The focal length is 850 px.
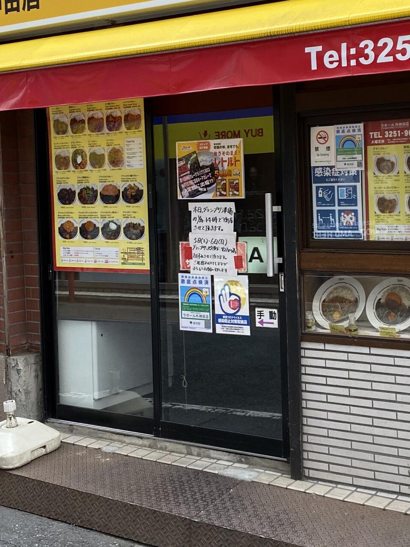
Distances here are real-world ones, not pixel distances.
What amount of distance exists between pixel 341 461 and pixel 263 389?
2.56 ft

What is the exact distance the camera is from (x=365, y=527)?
15.7 feet

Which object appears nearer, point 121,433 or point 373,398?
point 373,398

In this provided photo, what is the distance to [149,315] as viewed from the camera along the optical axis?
6.55 metres

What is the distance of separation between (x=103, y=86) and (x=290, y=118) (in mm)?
1227

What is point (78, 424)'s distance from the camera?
23.1 ft

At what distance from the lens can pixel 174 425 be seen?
21.0 ft

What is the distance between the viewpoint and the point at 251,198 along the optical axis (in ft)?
19.0

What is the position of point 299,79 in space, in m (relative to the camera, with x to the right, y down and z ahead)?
(0.52, -1.06, 4.55)

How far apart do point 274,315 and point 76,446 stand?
6.32 feet

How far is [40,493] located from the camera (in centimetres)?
585

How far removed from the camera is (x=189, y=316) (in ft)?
20.4

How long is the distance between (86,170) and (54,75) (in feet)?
3.67

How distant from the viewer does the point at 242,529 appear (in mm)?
4876

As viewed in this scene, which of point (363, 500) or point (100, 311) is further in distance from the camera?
point (100, 311)

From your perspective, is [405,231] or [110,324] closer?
[405,231]

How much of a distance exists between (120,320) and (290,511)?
2268 mm

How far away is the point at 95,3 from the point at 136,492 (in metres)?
3.32

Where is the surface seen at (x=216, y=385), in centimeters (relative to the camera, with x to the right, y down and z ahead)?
(9, 81, 621)

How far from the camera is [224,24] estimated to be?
499cm

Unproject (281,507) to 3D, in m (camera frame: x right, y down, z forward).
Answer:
(0.46, 1.39, 5.15)
